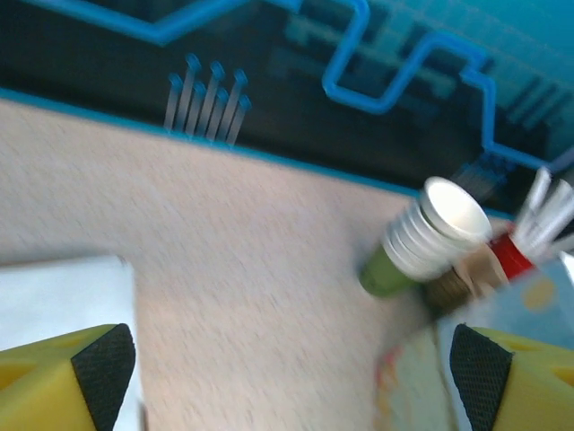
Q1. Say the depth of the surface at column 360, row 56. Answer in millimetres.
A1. About 542 millimetres.

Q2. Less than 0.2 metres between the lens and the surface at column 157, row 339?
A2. No.

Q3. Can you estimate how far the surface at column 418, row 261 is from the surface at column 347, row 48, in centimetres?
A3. About 33.5 centimetres.

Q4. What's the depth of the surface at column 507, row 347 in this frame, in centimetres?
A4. About 7.5 centimetres.

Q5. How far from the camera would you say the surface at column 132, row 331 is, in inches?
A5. About 12.4 inches.

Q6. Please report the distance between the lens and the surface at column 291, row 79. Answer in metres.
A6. About 0.559 metres.

